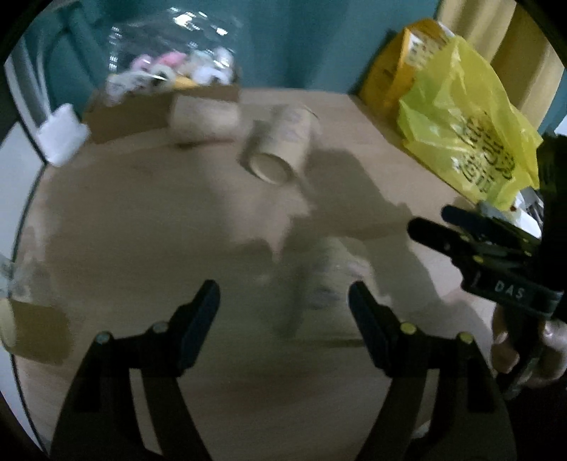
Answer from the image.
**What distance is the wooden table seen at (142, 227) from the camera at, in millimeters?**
around 198 mm

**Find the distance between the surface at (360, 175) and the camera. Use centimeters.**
around 27.9 cm

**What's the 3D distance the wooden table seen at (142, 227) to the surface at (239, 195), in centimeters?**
around 11.4 cm

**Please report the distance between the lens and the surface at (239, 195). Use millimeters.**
around 234 mm

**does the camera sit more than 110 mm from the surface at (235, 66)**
yep

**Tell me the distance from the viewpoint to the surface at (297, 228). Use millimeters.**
around 225 mm

